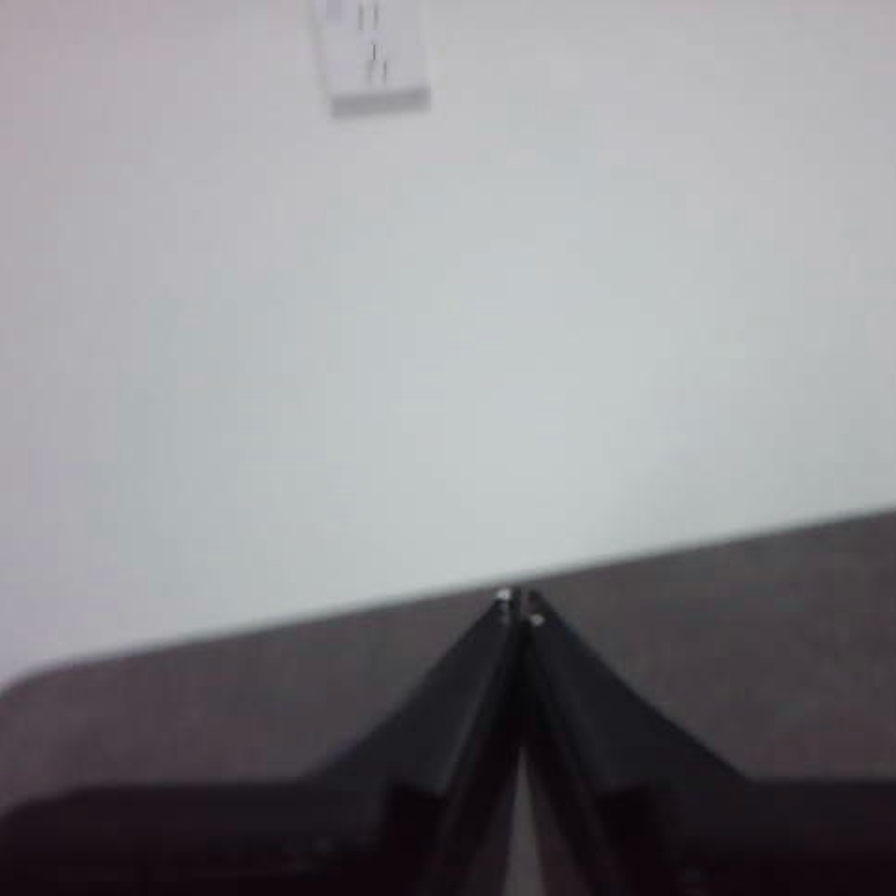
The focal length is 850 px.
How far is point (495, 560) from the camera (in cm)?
86.7
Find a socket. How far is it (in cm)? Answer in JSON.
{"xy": [370, 45], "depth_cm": 73.1}
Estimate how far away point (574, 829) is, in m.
0.09
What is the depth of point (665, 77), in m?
0.78
